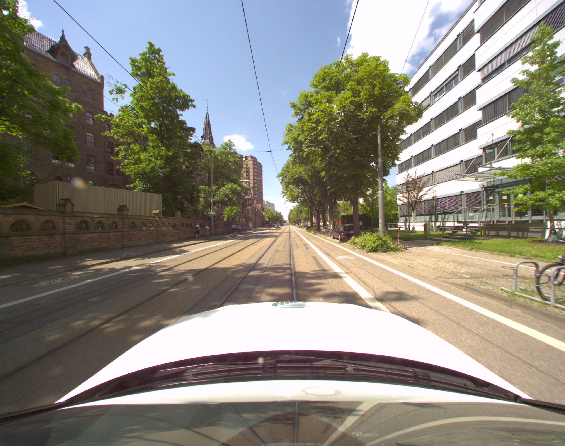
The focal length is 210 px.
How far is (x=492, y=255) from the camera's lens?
28.3 ft

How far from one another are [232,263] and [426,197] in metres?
26.8

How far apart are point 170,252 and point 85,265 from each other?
176 inches

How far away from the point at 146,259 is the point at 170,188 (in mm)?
14935

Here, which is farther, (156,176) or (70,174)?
(70,174)

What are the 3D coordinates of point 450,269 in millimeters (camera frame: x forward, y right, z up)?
(6753, 5227, -1499)

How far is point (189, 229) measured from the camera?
23.4 meters

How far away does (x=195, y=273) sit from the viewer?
6.77 metres

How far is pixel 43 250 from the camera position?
9.42m

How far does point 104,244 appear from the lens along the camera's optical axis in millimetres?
12621

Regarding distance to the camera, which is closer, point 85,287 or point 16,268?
point 85,287

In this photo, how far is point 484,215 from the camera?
16.6 metres

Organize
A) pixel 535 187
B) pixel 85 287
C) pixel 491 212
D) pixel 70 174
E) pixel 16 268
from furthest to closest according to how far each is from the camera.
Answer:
pixel 70 174 > pixel 491 212 > pixel 535 187 > pixel 16 268 > pixel 85 287

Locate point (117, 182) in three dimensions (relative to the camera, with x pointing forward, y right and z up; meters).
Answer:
(36.07, -28.83, 6.64)

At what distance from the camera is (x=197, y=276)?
253 inches

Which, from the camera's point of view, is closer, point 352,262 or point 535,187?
point 352,262

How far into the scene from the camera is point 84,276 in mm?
6989

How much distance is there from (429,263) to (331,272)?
4006 millimetres

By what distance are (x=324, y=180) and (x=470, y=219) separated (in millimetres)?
11792

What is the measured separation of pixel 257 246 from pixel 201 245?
209 inches

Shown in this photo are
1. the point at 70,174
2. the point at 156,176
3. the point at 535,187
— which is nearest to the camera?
the point at 535,187

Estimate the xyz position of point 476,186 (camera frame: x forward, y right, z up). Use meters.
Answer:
(19.15, 17.22, 3.12)

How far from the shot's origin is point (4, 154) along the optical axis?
9799mm
